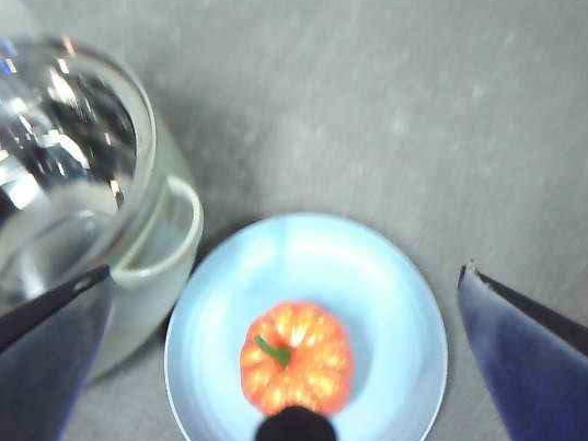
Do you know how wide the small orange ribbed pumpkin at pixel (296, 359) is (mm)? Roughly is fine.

72 mm.

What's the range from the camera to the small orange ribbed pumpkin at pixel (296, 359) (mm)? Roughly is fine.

316 mm.

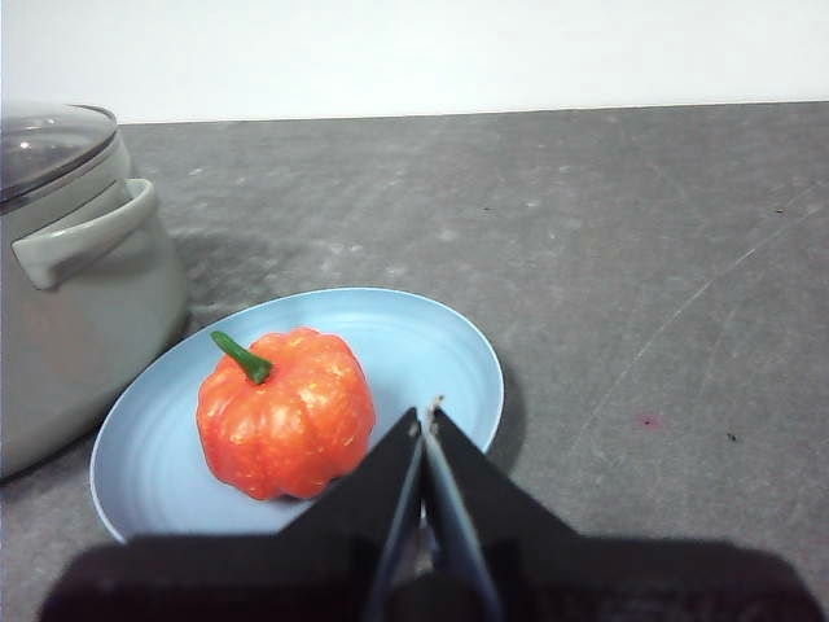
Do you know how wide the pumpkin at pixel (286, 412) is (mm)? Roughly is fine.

74 mm.

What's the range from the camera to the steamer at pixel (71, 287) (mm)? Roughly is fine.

277 mm.

